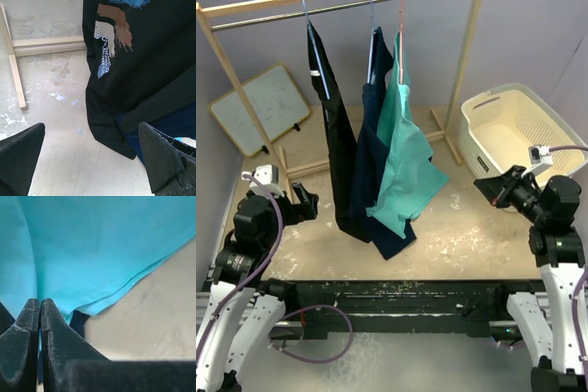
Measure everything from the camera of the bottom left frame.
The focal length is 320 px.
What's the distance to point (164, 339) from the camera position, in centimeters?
40.8 centimeters
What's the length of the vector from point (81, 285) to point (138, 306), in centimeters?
7.9 centimeters
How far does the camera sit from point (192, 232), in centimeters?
42.3 centimeters
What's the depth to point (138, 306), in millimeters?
435 millimeters
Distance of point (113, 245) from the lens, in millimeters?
431 millimeters
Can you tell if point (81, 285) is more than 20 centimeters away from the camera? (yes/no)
Yes
